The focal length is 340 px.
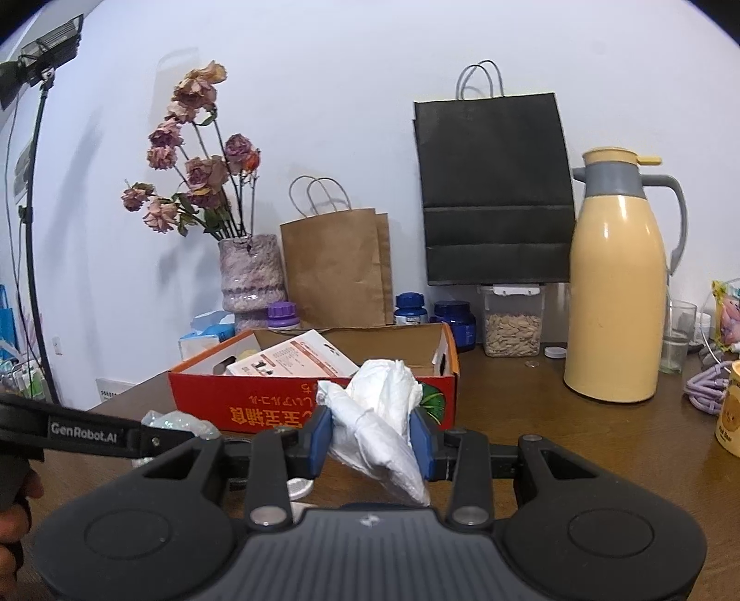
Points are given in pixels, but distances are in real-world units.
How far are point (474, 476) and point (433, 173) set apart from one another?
54.3 cm

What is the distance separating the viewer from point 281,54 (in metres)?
0.605

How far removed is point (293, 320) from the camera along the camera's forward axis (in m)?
0.638

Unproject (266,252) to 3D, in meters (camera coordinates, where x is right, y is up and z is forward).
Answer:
(-0.207, 0.159, 0.641)

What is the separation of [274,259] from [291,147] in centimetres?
26.3

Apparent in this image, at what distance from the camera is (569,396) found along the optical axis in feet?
1.259

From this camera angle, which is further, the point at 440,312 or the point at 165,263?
the point at 165,263

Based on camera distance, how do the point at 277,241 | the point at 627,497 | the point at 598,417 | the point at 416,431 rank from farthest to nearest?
1. the point at 277,241
2. the point at 598,417
3. the point at 416,431
4. the point at 627,497

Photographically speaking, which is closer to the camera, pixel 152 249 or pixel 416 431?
pixel 416 431

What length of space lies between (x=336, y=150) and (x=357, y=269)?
0.273 m

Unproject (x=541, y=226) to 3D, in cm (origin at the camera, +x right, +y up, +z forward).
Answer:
(27.3, 17.1, 48.4)

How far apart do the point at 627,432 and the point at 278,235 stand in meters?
0.726

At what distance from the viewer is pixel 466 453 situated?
8.3 cm

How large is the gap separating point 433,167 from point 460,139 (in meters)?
0.071

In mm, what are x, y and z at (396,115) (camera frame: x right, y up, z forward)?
(51, 446, 599)

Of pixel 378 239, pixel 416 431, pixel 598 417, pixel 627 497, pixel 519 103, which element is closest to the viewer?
pixel 627 497

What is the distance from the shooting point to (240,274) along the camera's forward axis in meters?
0.626

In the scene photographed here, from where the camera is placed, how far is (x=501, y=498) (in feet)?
0.739

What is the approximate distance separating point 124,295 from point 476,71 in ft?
3.808

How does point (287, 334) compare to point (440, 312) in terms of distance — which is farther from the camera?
point (440, 312)

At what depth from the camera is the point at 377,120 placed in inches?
24.06

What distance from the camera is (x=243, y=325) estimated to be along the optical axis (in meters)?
0.665

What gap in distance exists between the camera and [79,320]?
1.013 metres
